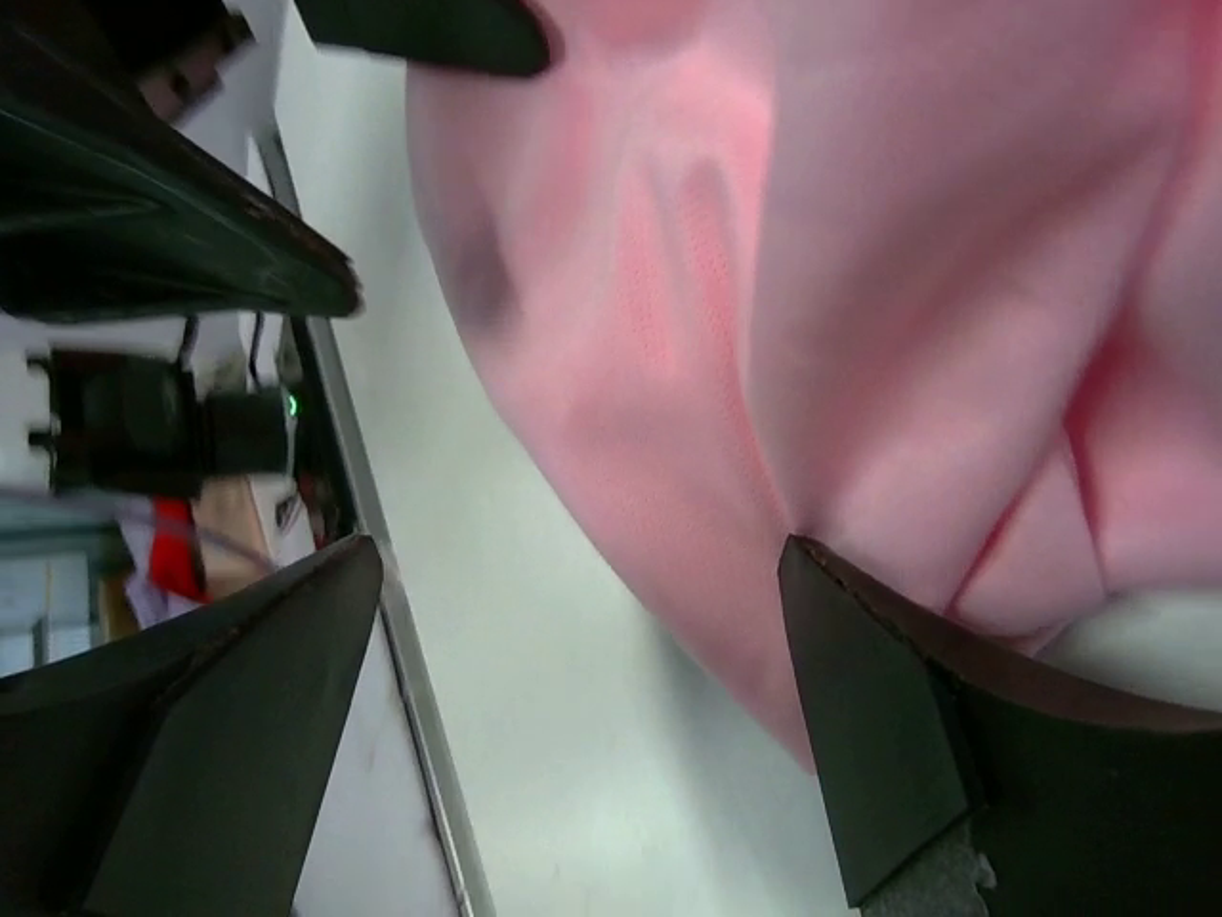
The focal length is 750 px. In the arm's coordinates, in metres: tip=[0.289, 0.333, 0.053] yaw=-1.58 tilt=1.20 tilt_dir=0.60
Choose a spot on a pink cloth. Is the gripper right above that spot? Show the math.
Pink cloth: pixel (802, 289)
Going straight down, the gripper lands at: (670, 546)
Offset right in the picture ≈ 0.048 m
Offset up in the picture ≈ 0.045 m
Picture right, in the arm's axes = (cos(yaw), sin(yaw)) = (cos(-1.58), sin(-1.58)) = (-0.009, -1.000)
Picture up, in the arm's axes = (-sin(yaw), cos(yaw)) = (1.000, -0.009)
Move = offset right · picture right + offset up · picture up = 0.048 · (-0.009, -1.000) + 0.045 · (1.000, -0.009) = (0.045, -0.048) m
Target = tip + move = (0.289, 0.333) + (0.045, -0.048) = (0.334, 0.285) m
Length of the move = √(0.045² + (-0.048)²) = 0.066 m
Lined up (within 0.02 m)? 0.066 ≥ 0.02, so no
